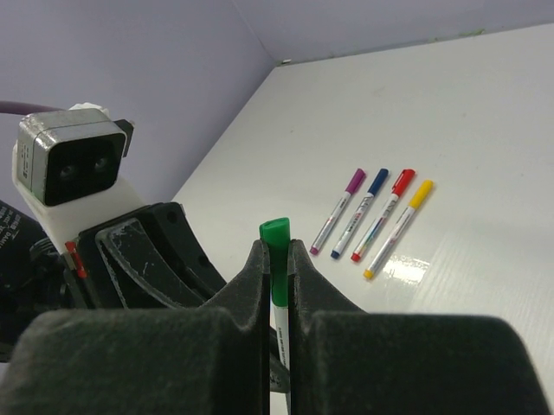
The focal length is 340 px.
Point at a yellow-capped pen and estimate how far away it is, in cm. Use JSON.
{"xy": [426, 188], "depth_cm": 40.9}
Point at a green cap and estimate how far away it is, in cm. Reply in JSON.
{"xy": [273, 231], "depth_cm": 13.7}
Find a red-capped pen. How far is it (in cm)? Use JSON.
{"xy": [404, 177], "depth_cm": 43.2}
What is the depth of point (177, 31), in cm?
73.2
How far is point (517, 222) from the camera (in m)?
0.34
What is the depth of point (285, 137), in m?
0.66
